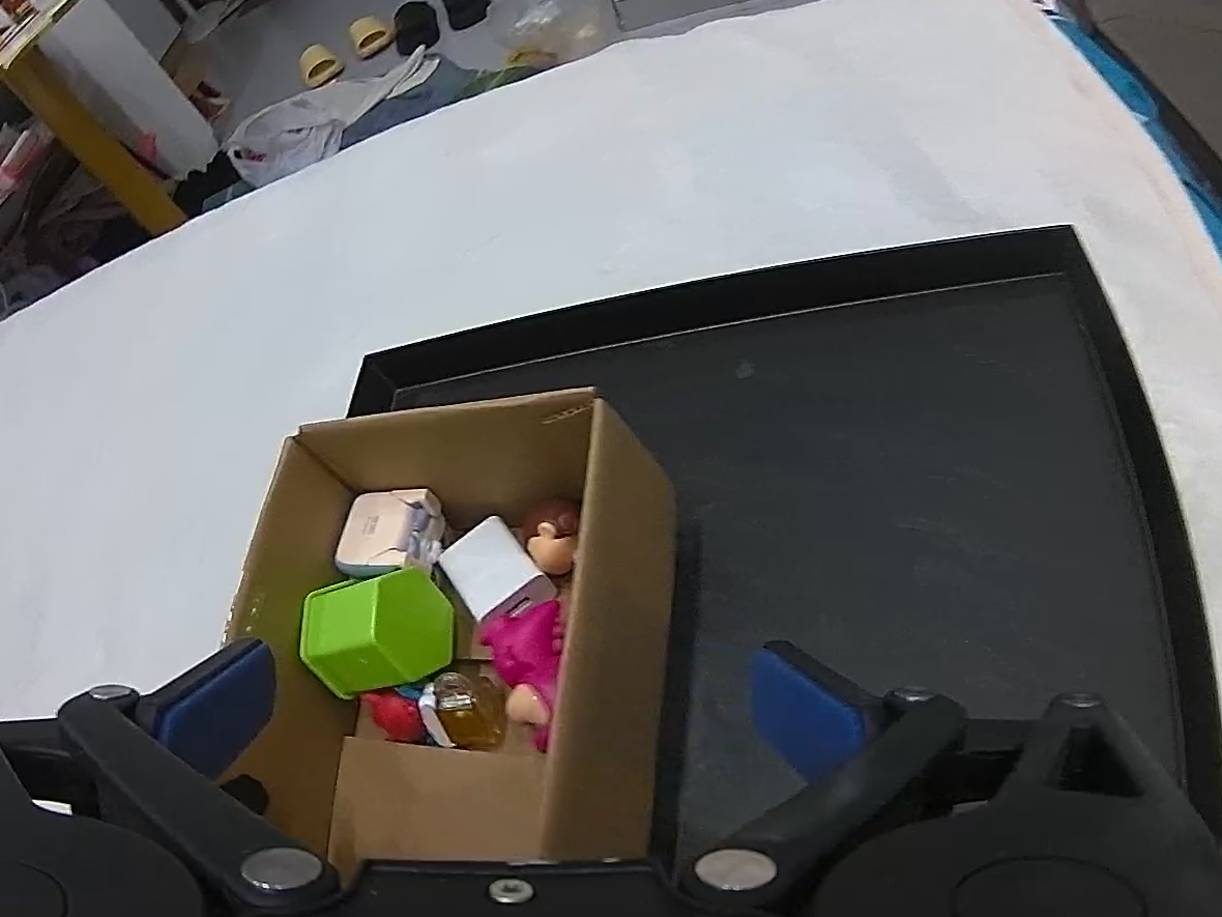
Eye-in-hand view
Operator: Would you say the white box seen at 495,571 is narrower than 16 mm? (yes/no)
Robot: no
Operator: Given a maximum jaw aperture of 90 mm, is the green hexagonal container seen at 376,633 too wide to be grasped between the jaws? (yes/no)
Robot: no
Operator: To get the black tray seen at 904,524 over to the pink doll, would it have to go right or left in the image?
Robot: left
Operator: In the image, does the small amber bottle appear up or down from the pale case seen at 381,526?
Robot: down
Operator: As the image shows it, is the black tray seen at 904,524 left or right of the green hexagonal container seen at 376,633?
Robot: right
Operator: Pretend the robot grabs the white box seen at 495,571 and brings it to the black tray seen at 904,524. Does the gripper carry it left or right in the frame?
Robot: right
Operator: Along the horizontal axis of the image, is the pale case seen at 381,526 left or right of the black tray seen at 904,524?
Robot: left
